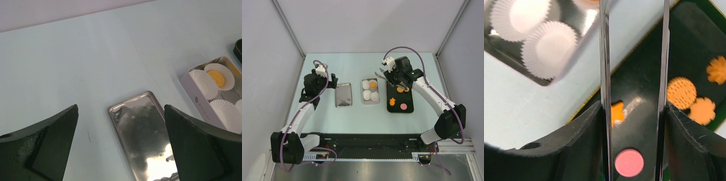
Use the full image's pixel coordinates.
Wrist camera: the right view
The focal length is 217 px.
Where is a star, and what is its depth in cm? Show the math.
Location: (720, 69)
Endpoints: (715, 81), (725, 59)
Span in pixels = √((725 - 715)² + (81 - 59)²) = 24 px
Actual span ≈ 3.8 cm
Depth = focal length · actual span / span in pixels = 217 · 3.8 / 24 = 34.4 cm
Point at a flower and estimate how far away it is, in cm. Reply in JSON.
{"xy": [703, 110], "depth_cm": 33.2}
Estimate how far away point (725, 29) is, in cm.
33.0
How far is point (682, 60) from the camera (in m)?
0.332
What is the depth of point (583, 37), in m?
0.305
